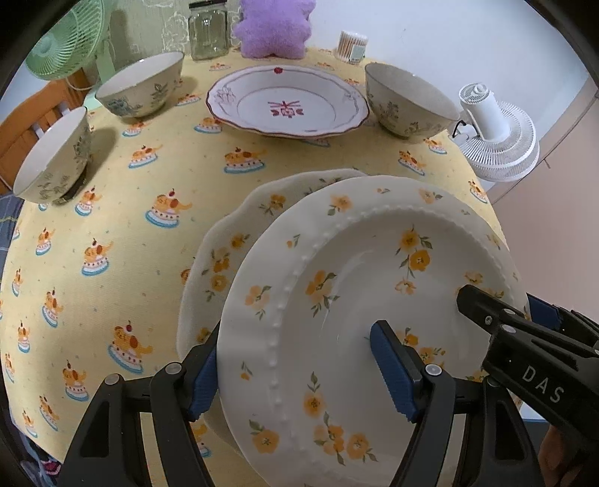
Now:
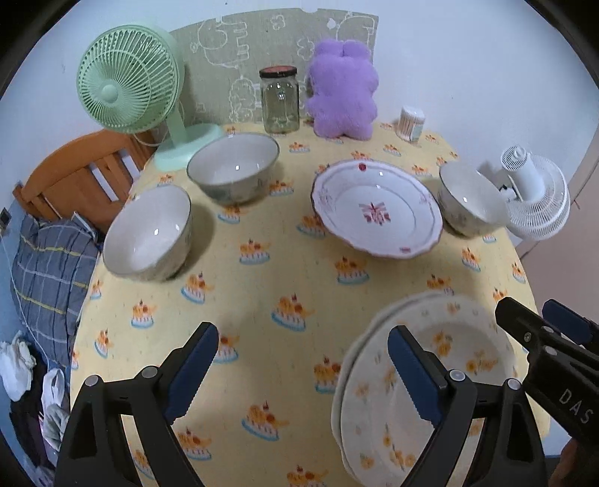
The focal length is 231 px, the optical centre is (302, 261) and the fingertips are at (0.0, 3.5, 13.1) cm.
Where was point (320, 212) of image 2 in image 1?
[212, 104]
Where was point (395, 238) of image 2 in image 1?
[303, 126]
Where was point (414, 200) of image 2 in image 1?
[336, 97]
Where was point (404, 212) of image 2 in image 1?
[322, 107]
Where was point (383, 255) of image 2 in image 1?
[276, 132]
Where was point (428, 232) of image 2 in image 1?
[346, 120]
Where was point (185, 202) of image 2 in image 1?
[81, 114]
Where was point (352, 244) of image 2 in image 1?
[239, 125]
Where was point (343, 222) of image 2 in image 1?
[242, 114]
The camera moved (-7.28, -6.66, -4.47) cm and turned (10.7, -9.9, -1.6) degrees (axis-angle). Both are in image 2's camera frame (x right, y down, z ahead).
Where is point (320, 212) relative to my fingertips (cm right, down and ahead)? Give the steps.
Same point in image 1: (212, 104)
Lens distortion: too large to triangulate
Depth ≈ 26.2 cm
Right of the camera ≈ 2.2 cm
Down from the camera ≈ -5.6 cm
From the fingertips = (right, down, depth) − fingertips = (2.2, -5.6, 26.2) − (0.0, 3.5, 13.1) = (2.2, -9.1, 13.1) cm
Between the fingers? no
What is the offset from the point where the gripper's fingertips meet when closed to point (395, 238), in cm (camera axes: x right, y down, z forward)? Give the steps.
Same point in image 1: (303, 126)
Lens distortion: too large to triangulate
Depth ≈ 27.5 cm
Right of the camera ≈ 11.9 cm
Down from the camera ≈ -2.9 cm
From the fingertips = (right, down, depth) − fingertips = (11.9, -2.9, 27.5) − (0.0, 3.5, 13.1) = (11.9, -6.4, 14.4) cm
Between the fingers? no
